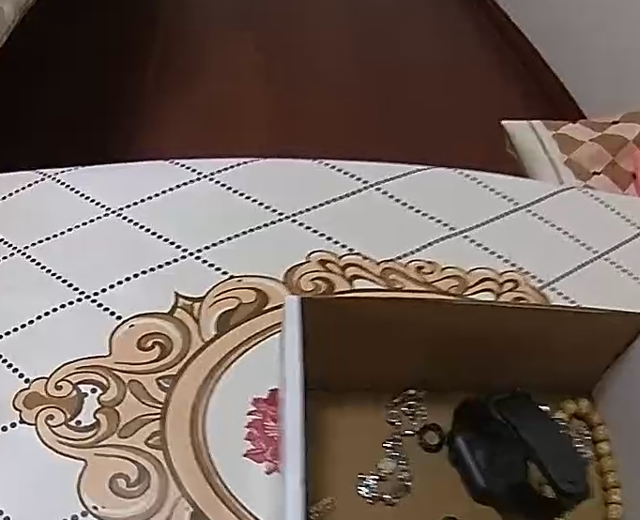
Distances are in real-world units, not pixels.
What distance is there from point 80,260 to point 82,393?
8.9 cm

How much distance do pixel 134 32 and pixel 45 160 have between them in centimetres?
57.7

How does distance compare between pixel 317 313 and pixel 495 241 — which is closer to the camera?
pixel 317 313

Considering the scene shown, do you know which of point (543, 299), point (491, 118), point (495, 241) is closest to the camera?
point (543, 299)

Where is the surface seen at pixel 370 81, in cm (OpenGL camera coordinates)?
(13.0, 42.6, -132.5)

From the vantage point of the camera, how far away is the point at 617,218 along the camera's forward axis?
392mm

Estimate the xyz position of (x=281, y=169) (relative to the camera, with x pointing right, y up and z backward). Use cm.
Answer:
(-2.4, 6.0, -37.7)

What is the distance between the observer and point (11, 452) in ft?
0.753

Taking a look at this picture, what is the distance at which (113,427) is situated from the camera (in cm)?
24.6

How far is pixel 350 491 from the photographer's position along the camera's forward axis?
0.777 feet

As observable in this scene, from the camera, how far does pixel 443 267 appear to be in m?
0.334

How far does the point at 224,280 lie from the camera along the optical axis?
0.311m

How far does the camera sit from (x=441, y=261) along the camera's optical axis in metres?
0.337

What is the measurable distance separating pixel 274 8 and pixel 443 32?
1.585 feet

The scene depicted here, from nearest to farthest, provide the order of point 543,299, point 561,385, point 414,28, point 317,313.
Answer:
1. point 317,313
2. point 561,385
3. point 543,299
4. point 414,28

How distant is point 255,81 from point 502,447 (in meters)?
1.177

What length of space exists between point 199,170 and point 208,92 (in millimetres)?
932

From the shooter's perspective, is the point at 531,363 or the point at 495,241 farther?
the point at 495,241

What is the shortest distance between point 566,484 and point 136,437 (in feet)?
0.615

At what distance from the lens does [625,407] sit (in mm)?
253

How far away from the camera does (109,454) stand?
23.6cm

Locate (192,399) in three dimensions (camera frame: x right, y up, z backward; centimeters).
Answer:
(-6.0, -6.5, -26.1)

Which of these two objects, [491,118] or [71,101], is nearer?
[71,101]
